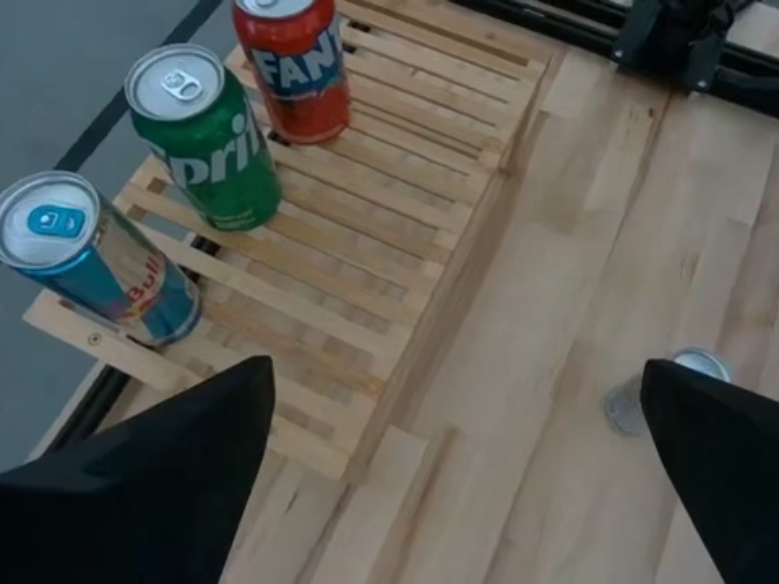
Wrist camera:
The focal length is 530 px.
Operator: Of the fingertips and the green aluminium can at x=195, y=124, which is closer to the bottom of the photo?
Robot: The fingertips.
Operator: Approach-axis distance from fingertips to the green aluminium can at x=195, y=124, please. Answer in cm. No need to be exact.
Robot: Around 20 centimetres.
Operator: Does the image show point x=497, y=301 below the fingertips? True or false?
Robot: False.
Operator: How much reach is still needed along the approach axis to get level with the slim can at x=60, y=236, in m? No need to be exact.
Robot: Around 0.14 metres.
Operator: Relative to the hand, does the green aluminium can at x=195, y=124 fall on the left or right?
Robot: Left.
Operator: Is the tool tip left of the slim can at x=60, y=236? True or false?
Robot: False.
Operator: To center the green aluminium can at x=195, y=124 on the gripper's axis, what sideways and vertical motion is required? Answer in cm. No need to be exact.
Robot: 13 centimetres left; 5 centimetres up.
